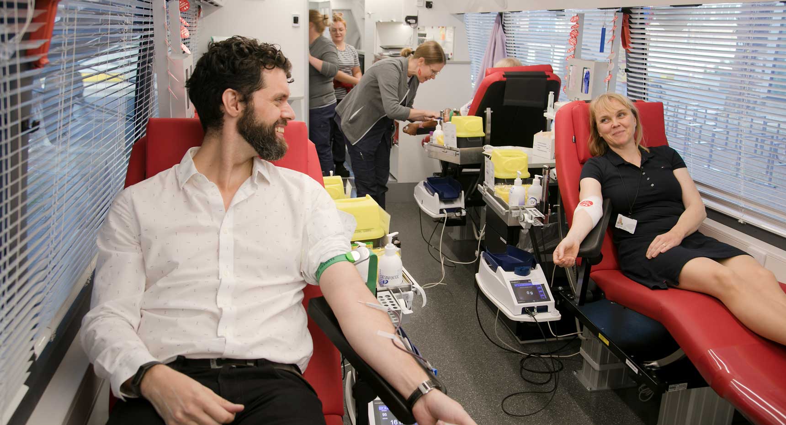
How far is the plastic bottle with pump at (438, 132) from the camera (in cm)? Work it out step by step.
Edges: (439, 120), (440, 145)
Actual size ≈ 16.2 cm
Size in pixels = sqrt((440 - 439)^2 + (145 - 120)^2) = 25 px
Focal length ≈ 590 px
Depth = focal length * actual size / size in pixels = 590 * 16.2 / 25 = 382.3 cm
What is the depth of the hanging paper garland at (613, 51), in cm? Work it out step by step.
Edges: (618, 12), (609, 90)
Actual size ≈ 43.0 cm
Size in pixels = sqrt((618 - 609)^2 + (90 - 12)^2) = 79 px
Depth = focal length * actual size / size in pixels = 590 * 43.0 / 79 = 321.1 cm
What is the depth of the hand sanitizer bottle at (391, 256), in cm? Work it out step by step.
Edges: (390, 233), (390, 287)
Actual size ≈ 16.2 cm
Size in pixels = 287 - 233 = 54 px
Depth = focal length * actual size / size in pixels = 590 * 16.2 / 54 = 177.0 cm
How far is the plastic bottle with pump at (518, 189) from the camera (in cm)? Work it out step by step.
Edges: (518, 171), (516, 207)
Actual size ≈ 16.3 cm
Size in pixels = sqrt((518 - 516)^2 + (207 - 171)^2) = 36 px
Depth = focal length * actual size / size in pixels = 590 * 16.3 / 36 = 267.1 cm
